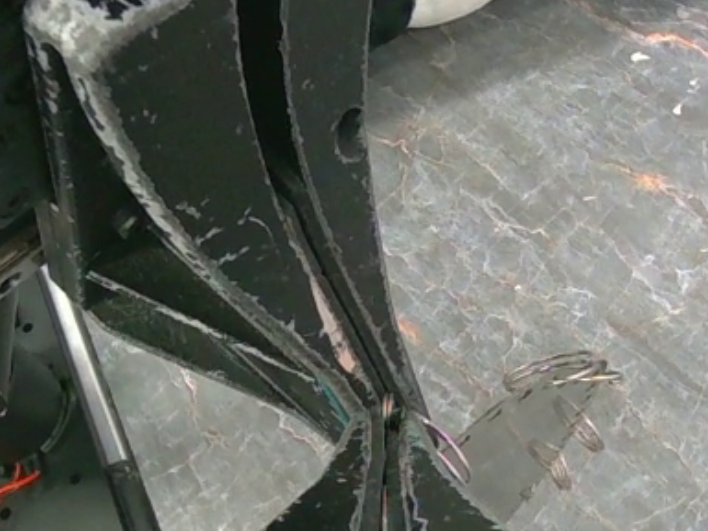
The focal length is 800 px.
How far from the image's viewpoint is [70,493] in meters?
0.41

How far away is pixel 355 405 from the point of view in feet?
0.50

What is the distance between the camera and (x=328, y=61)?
4.70 inches

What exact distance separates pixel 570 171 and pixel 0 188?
1.327 ft

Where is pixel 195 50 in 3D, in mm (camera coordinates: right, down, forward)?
(-18, -25, 96)

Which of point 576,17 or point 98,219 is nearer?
point 98,219

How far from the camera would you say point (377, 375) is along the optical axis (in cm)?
15.2

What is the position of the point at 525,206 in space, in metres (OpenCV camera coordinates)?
(0.101, -0.034, 0.467)

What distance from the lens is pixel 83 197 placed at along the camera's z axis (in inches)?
4.95

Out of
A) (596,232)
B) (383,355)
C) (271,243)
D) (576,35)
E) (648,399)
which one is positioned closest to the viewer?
(271,243)

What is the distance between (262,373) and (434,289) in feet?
0.95

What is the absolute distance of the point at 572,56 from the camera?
0.52 metres

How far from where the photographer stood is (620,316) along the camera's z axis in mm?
423

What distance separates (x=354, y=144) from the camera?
0.443 ft

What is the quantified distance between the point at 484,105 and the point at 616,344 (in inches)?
7.03

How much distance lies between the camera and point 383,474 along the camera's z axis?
10.9 cm

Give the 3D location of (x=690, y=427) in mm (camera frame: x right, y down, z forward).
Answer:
(171, 82, 388)

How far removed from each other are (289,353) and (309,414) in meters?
0.03

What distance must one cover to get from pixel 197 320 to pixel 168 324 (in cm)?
1.4

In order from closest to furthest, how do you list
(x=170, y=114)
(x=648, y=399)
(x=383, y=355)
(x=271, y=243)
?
(x=170, y=114) → (x=271, y=243) → (x=383, y=355) → (x=648, y=399)

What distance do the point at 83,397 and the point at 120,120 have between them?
38.1 centimetres

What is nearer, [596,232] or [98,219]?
[98,219]

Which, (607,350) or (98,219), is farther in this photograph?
(607,350)
